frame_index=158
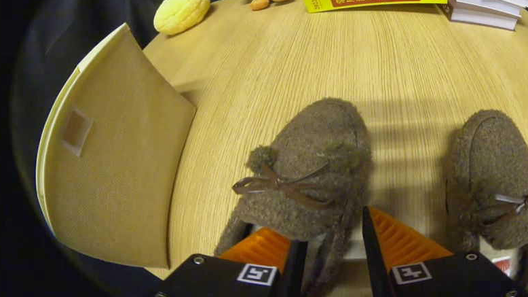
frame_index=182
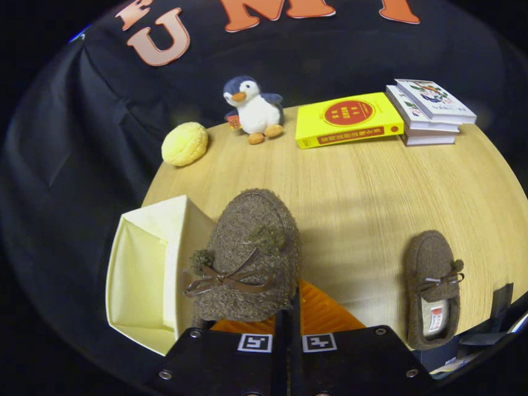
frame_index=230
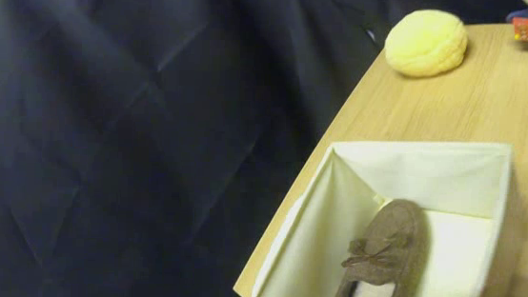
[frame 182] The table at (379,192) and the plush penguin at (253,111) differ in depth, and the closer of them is the table.
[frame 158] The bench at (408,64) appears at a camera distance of 8.4 inches.
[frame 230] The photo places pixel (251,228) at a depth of 38.8 inches.
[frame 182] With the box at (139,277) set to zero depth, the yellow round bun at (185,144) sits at 10.4 inches.
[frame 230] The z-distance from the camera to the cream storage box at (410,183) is 11.9 inches.
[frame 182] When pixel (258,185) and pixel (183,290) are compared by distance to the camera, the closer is pixel (183,290).
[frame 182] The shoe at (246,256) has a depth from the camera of 4.7 inches.
